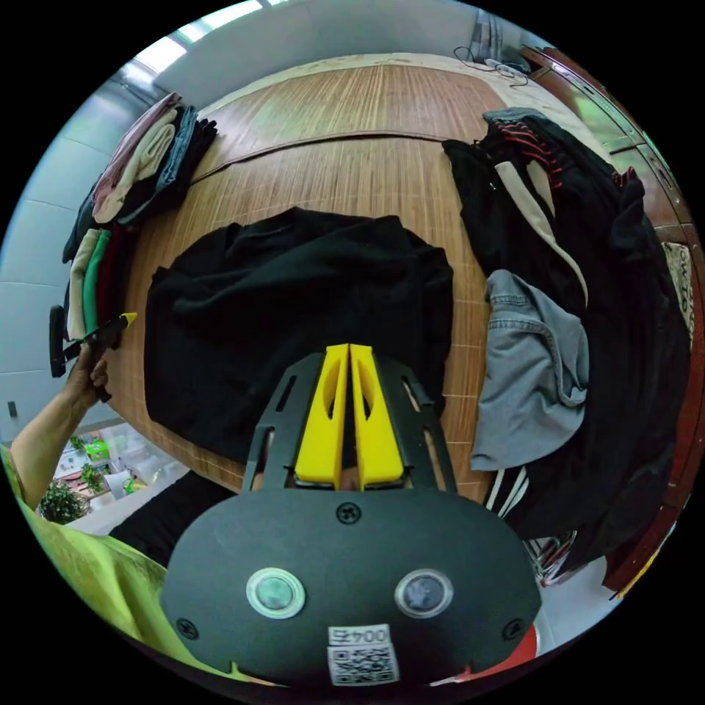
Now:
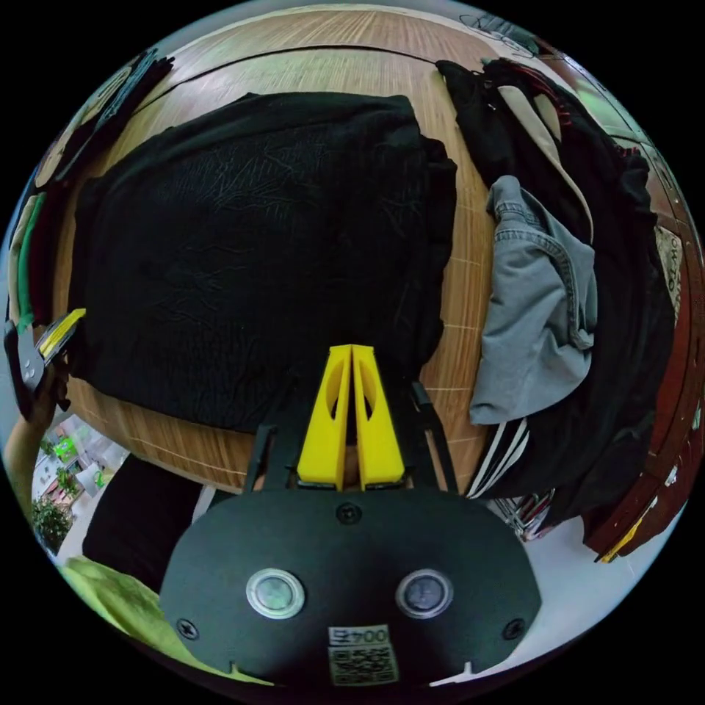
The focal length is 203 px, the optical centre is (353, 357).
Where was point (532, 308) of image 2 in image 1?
[518, 379]
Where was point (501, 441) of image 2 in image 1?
[502, 486]
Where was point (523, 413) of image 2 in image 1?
[517, 462]
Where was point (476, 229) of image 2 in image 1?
[475, 317]
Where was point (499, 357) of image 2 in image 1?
[490, 418]
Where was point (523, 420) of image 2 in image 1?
[522, 468]
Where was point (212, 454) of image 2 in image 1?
hidden
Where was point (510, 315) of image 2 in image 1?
[498, 387]
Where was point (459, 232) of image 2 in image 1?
[460, 324]
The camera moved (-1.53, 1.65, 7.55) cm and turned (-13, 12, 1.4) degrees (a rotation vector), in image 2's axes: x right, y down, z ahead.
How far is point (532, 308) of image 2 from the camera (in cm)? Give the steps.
In image 1: (518, 379)
Lens distortion: too large to triangulate
Depth ~ 12.6 cm
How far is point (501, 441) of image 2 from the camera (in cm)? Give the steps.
In image 1: (502, 486)
Lens distortion: too large to triangulate
Depth ~ 17.6 cm
